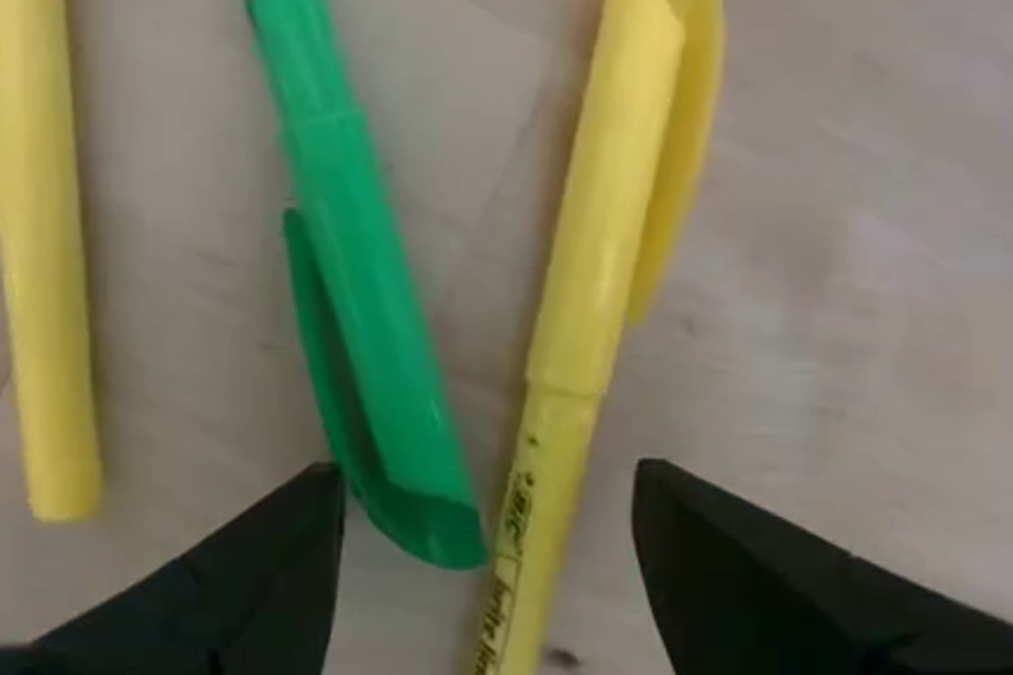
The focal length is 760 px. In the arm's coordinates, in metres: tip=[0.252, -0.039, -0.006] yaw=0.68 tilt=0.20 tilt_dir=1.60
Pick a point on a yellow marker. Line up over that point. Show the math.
Yellow marker: pixel (557, 429)
Going straight down, the gripper lands at: (484, 489)
Error right in the image ≈ 0.010 m
Error up in the image ≈ 0.010 m
Image right, in the arm's axes = (cos(yaw), sin(yaw)) = (cos(0.68), sin(0.68)) = (0.778, 0.629)
Image up, in the arm's axes = (-sin(yaw), cos(yaw)) = (-0.629, 0.778)
Move = error right * image right + error up * image up = 0.010 * (0.778, 0.629) + 0.010 * (-0.629, 0.778) = (0.001, 0.014) m
New position = tip + move = (0.252, -0.039) + (0.001, 0.014) = (0.253, -0.025) m
Distance to move = sqrt(0.001^2 + 0.014^2) = 0.014 m
Lined up before moving (within 0.02 m)? 0.014 < 0.02, so yes
